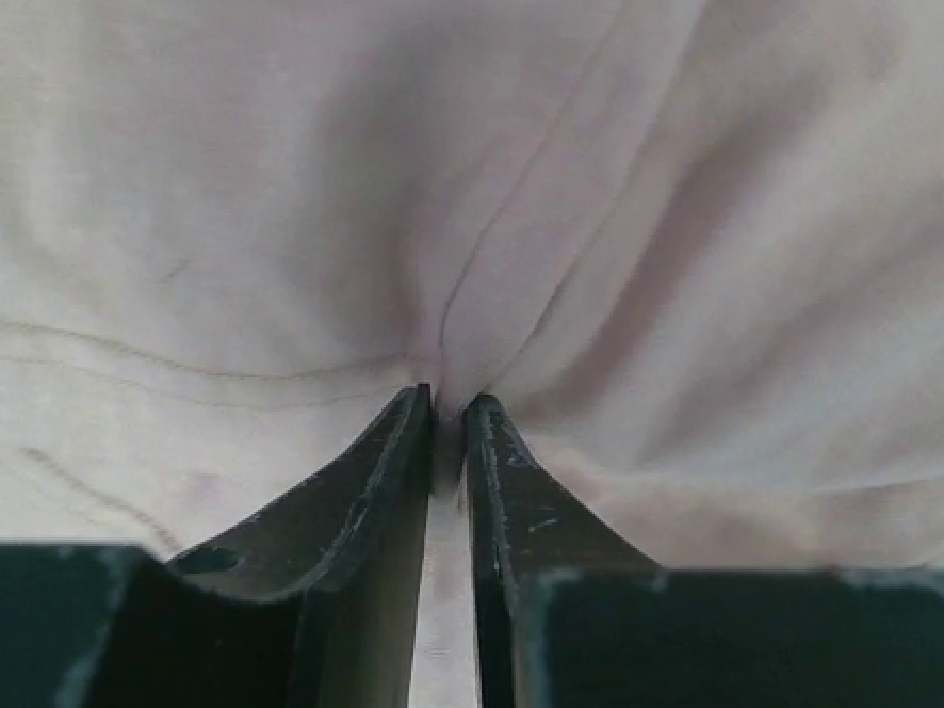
Fingertips to the pink cloth at x=712, y=126, what's the distance in centimeters?
About 6.9 centimeters.

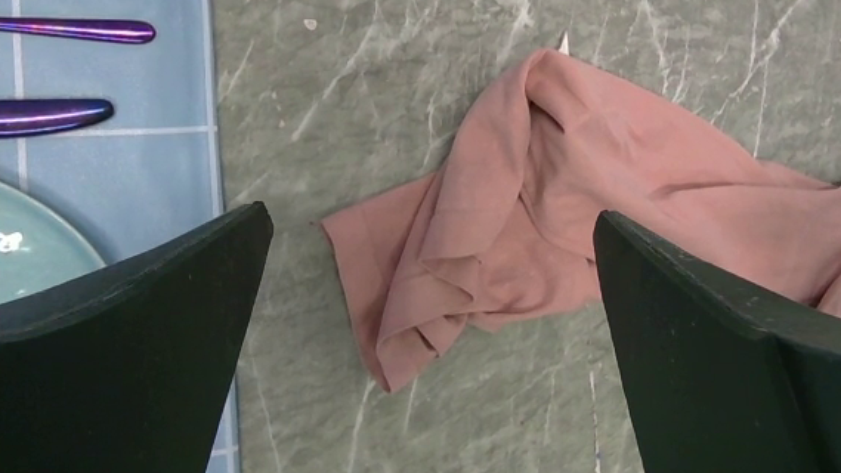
Fingertips to the purple spoon at x=87, y=30, what's the distance in centimeters?
About 22.5 centimeters.

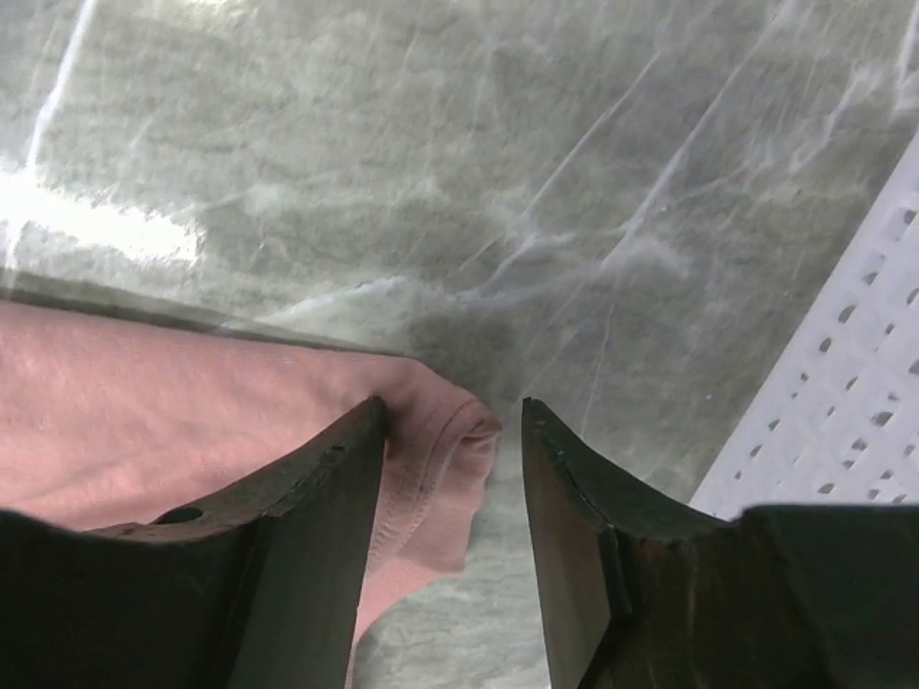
Fingertips to the white perforated plastic basket at x=827, y=434, what's the distance in centimeters?
About 9.6 centimeters.

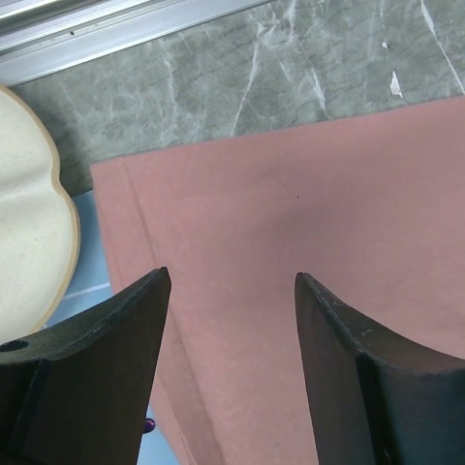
Fingertips to the cream divided dish at x=7, y=213, what's the distance in centimeters?
About 20.0 centimeters.

